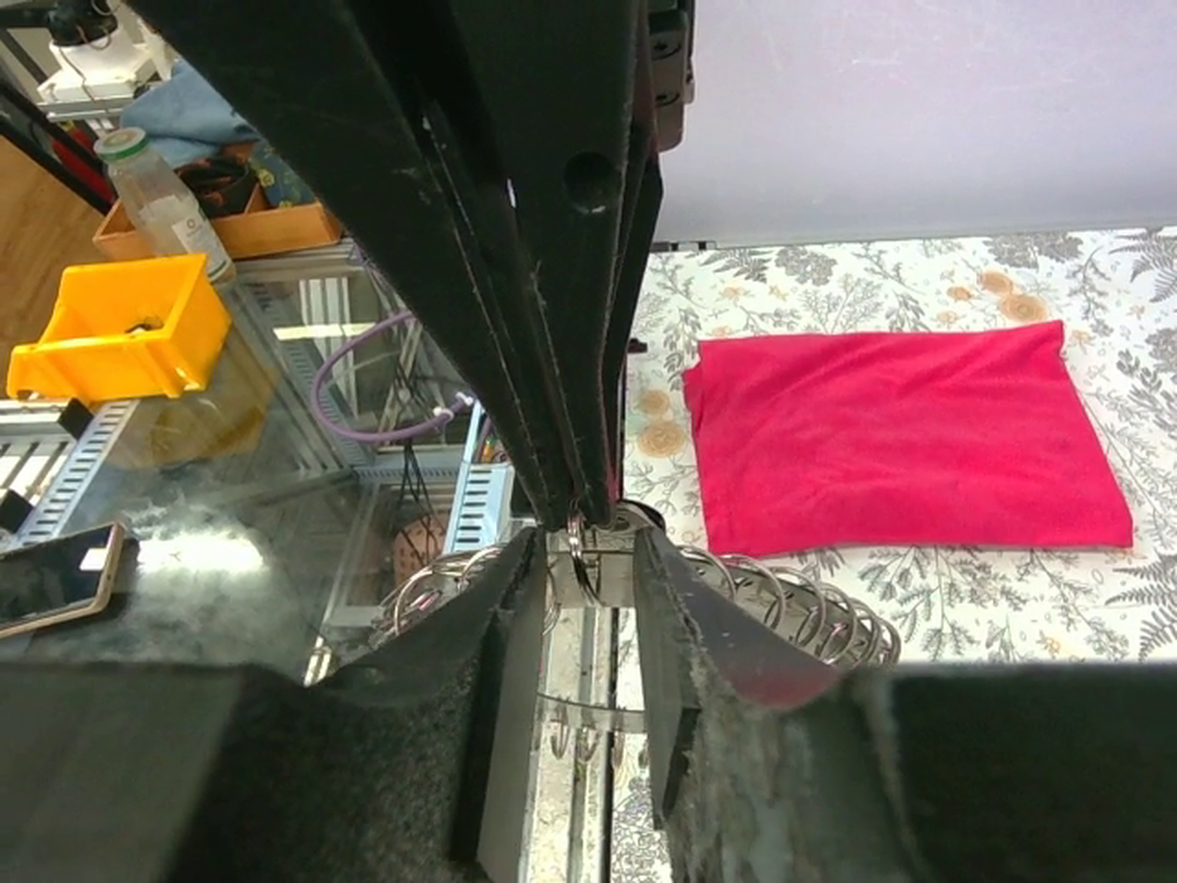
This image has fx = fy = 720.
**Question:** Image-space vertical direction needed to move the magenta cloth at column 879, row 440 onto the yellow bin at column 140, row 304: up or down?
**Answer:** Up

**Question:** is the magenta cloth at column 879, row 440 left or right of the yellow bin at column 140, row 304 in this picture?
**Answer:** Right

